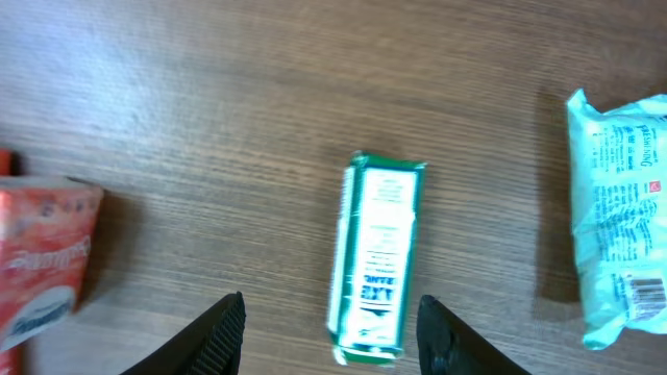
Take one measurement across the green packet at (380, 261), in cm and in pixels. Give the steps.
Physical span ~ 3.6 cm
Opposite edges: (336, 256), (411, 265)
Apparent span = sqrt((411 - 336)**2 + (265 - 256)**2) = 76 px
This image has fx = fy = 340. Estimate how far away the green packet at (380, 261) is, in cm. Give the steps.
Distance from the camera = focal length * physical span / apparent span = 340 * 3.6 / 76 = 16.1 cm
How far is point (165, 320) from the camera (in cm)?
18.3
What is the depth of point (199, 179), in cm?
18.0
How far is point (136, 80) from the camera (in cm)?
17.7
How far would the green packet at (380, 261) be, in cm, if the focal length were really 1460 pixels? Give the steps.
Distance from the camera = focal length * physical span / apparent span = 1460 * 3.6 / 76 = 69.2 cm
